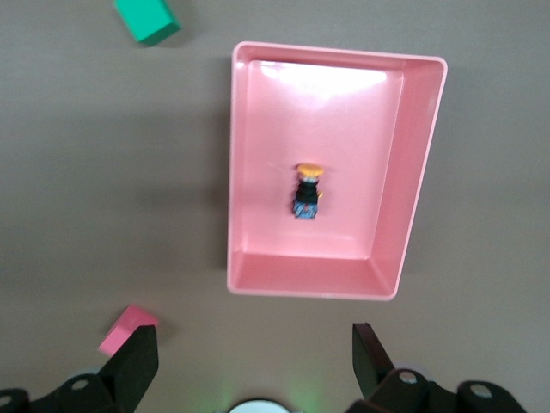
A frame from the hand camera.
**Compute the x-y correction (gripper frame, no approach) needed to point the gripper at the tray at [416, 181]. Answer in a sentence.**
Move the gripper 0.194 m to the right and 0.063 m up.

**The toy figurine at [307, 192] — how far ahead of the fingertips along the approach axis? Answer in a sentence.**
In the gripper's forward direction, the gap from the tips to the toy figurine at [307, 192] measures 0.334 m.

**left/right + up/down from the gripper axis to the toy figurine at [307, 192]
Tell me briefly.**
It's 0.058 m to the right and 0.044 m up.

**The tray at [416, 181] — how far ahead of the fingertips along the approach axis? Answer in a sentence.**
In the gripper's forward direction, the gap from the tips to the tray at [416, 181] measures 0.274 m.

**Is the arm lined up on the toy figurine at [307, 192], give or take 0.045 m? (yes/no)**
No.

